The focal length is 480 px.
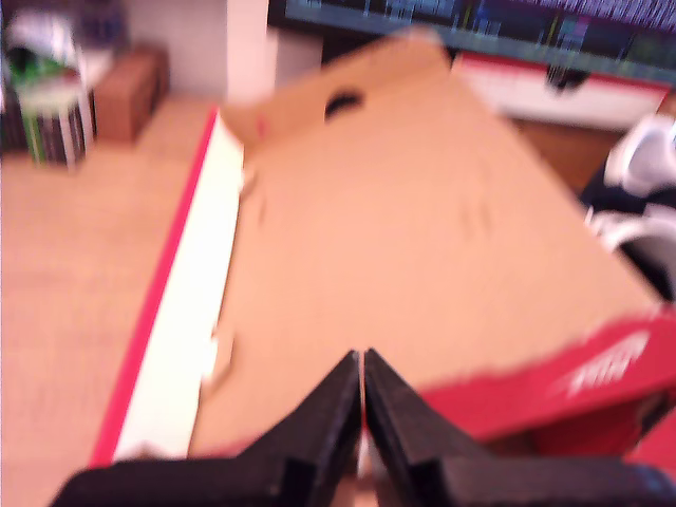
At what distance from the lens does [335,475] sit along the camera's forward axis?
0.089 meters

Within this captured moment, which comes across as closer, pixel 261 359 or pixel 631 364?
pixel 631 364

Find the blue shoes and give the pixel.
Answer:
[646, 180]

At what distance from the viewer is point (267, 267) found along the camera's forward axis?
0.977 feet

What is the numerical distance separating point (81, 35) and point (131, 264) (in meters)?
0.311

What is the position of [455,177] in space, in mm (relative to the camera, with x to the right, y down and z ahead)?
(62, -50, 279)

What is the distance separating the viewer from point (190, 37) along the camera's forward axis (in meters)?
0.527

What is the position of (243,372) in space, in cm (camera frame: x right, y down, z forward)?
(-5.3, 5.5, 23.9)

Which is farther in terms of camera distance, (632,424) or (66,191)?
(66,191)

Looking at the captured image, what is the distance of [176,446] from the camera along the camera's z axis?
0.209 meters

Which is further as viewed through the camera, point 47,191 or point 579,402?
point 47,191

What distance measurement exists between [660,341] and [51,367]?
266 millimetres

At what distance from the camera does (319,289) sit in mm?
261

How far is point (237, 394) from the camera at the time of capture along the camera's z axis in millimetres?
230

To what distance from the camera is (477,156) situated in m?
0.284

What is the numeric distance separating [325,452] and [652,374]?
0.109 meters

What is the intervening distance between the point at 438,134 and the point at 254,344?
0.184 m

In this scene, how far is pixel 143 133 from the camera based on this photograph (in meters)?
0.472
